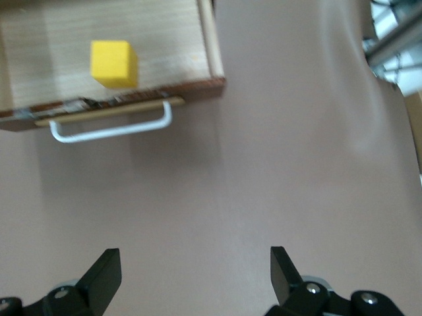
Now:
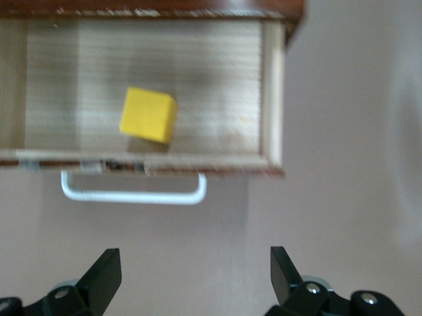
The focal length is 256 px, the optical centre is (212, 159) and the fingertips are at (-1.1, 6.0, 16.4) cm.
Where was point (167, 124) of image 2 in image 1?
[129, 65]
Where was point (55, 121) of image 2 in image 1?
[38, 89]
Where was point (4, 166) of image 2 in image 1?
[1, 118]
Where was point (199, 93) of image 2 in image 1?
[153, 43]
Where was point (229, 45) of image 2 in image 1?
[170, 1]
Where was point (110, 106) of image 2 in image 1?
[82, 68]
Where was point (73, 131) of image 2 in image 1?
[54, 94]
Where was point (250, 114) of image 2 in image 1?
[197, 53]
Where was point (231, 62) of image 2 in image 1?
[174, 14]
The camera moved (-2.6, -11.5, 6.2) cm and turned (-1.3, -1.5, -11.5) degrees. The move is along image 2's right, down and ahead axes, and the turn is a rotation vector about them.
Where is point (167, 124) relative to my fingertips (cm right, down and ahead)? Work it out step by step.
Match in image 1: (129, 65)
Lens distortion: small
With the camera's turn undone = (129, 65) rotated by (1.3, 1.5, 11.5) degrees = (157, 45)
Disparity in y = 45 - 124 = -79 px
Pixels from centre = 45 - 159 = -114 px
Depth = (focal length · move down - pixels from centre · move ahead) / disparity = (256 · (-11.5) - (-114) · 6.2) / (-79) = (-2944 - (-706.8)) / (-79) = -2237.2 / (-79) = 28.3 cm
Right of the camera = (x - centre x) · depth / focal length = (167 - 212) · 28.3 / 256 = -5.0 cm
Down from the camera = (y - centre y) · depth / focal length = (124 - 159) · 28.3 / 256 = -3.9 cm
Offset = (right, down, depth) - fingertips = (-5.0, -3.9, 28.3) - (-1.1, 6.0, 16.4) = (-3.9, -9.9, 11.9) cm
Would closing now pinch that exact spot? no
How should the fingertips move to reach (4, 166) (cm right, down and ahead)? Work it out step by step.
Match in image 1: (1, 118)
Lens distortion: small
With the camera's turn undone = (1, 118) rotated by (1.3, 1.5, 11.5) degrees = (24, 73)
Disparity in y = 73 - 166 = -93 px
Pixels from centre = 73 - 159 = -86 px
Depth = (focal length · move down - pixels from centre · move ahead) / disparity = (256 · (-11.5) - (-86) · 6.2) / (-93) = (-2944 - (-533.2)) / (-93) = -2410.8 / (-93) = 25.9 cm
Right of the camera ≈ -21.4 cm
Down from the camera ≈ 0.8 cm
Offset = (right, down, depth) - fingertips = (-21.4, 0.8, 25.9) - (-1.1, 6.0, 16.4) = (-20.3, -5.2, 9.5) cm
Would closing now pinch that exact spot? no
